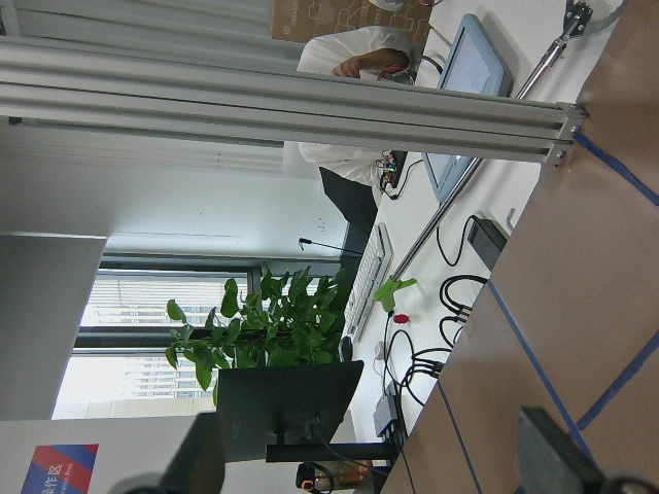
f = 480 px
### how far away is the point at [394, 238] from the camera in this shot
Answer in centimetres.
around 127.7cm

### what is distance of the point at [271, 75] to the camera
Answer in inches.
around 17.2in

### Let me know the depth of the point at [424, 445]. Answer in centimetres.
around 88.3cm

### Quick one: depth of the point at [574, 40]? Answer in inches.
around 25.3in

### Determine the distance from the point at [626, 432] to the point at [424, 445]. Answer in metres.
around 0.484m

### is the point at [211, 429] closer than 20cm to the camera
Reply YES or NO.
YES

